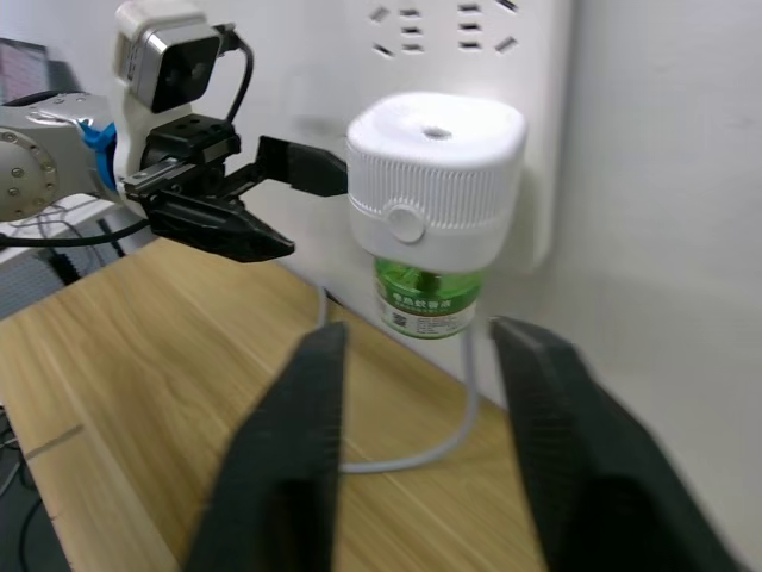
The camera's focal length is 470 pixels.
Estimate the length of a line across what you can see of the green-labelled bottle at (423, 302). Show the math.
Actual size ≈ 4.6 cm
Edge pixels: (378, 296), (474, 309)
Size in pixels = sqrt((474 - 378)^2 + (309 - 296)^2) = 97 px
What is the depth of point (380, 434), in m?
0.358
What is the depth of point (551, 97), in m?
0.177
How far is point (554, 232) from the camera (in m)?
0.240
